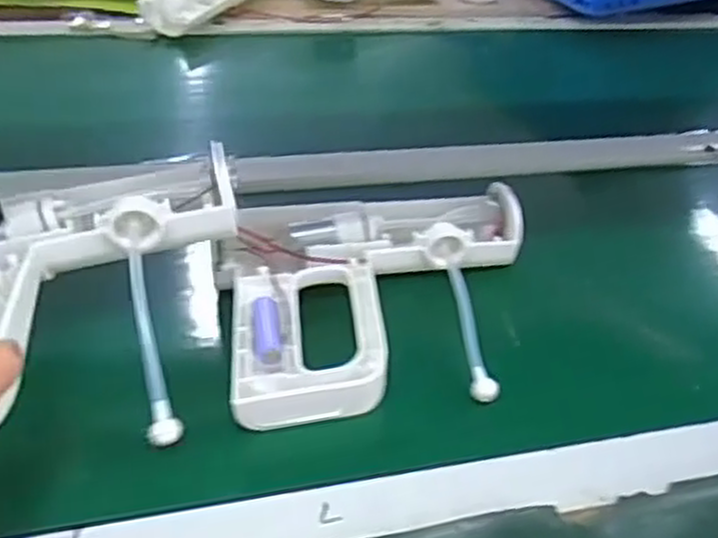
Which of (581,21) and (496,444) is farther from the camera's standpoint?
(581,21)

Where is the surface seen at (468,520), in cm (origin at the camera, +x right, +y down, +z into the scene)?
(5.3, 12.2, 37.6)

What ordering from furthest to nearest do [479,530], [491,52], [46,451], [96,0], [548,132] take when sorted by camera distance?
1. [548,132]
2. [491,52]
3. [96,0]
4. [46,451]
5. [479,530]

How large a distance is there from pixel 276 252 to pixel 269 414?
14.6cm

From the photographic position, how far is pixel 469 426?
47.0 cm

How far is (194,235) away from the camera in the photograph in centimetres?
47.4

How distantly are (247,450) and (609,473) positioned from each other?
0.200 m

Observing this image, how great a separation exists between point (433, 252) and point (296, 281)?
3.74 inches

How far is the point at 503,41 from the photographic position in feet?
3.569

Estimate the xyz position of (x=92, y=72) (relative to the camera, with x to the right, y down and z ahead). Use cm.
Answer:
(-30.0, -22.4, 94.2)

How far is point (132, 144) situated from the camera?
0.992m

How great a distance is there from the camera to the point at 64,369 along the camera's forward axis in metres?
0.450

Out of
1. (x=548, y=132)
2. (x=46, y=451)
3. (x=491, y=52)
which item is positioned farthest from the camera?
(x=548, y=132)

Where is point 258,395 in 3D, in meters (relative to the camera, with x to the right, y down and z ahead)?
(-0.053, 0.068, 0.433)

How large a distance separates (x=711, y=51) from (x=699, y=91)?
0.090 meters

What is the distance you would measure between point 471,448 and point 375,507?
0.093 m

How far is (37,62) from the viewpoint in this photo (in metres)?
0.936

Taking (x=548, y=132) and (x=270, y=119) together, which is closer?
(x=270, y=119)

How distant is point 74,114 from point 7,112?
7.4cm

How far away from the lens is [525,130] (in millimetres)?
1238

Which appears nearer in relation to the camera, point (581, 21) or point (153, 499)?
point (153, 499)

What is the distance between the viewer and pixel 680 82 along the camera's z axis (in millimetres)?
1190

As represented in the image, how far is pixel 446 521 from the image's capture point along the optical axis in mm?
380
